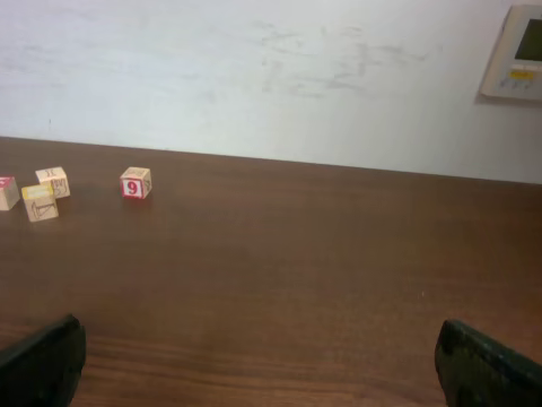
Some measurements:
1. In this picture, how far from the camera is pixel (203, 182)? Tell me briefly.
Maybe 0.535m.
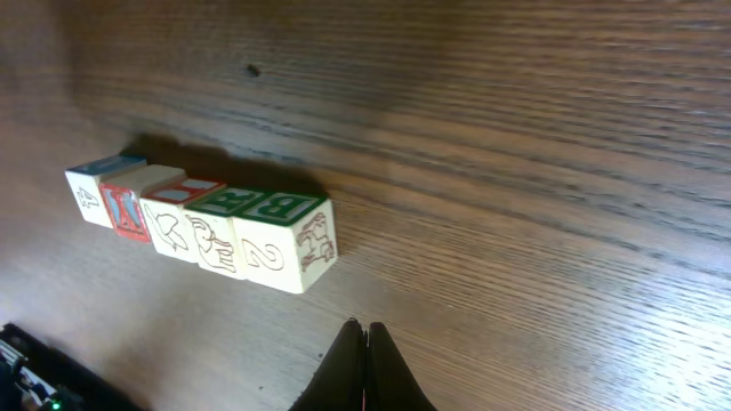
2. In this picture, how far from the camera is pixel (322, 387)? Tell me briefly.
Maybe 0.061m.
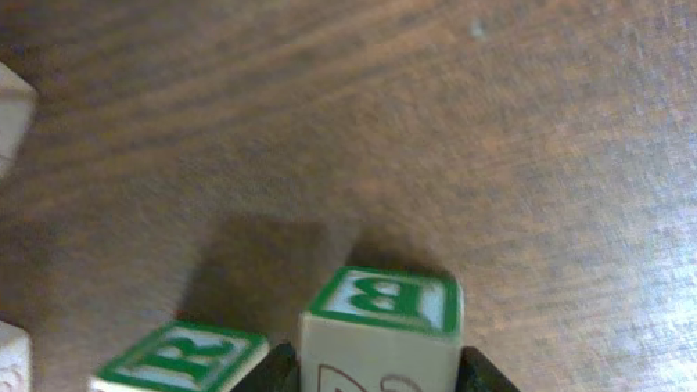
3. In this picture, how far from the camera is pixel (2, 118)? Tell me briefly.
Maybe 0.120m.
